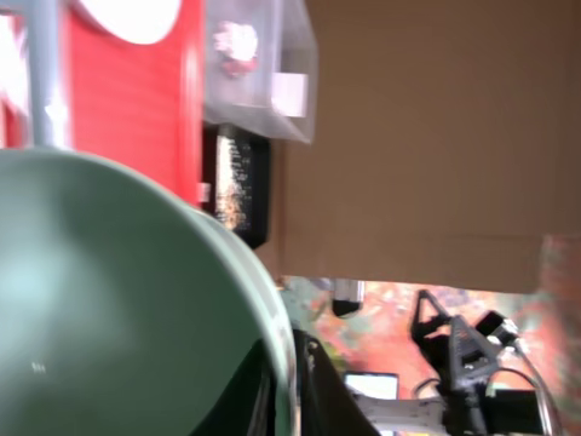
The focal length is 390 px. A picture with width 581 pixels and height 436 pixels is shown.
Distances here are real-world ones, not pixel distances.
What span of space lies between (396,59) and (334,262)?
0.513 meters

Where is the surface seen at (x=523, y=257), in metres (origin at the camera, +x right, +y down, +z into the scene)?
(0.549, 0.093, 0.919)

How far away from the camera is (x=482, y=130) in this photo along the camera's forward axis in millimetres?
898

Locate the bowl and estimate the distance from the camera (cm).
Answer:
(61, 291), 13.3 cm

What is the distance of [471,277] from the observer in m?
0.948

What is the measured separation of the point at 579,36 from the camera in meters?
0.835

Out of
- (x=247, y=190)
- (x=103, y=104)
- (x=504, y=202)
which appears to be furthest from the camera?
(x=504, y=202)

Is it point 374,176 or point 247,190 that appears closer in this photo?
point 247,190

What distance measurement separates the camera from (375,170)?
0.962 m

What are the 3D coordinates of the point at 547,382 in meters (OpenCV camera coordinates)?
(1.452, 0.926, 2.188)

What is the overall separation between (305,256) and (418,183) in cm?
33.7

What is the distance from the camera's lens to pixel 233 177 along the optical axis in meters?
0.600

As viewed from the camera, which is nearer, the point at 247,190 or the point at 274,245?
the point at 247,190

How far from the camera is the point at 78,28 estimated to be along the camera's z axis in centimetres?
27.0

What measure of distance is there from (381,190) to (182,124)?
63.8 cm

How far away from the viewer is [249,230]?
0.697m

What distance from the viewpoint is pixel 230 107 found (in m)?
0.468

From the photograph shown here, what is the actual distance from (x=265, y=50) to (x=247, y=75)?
0.112ft
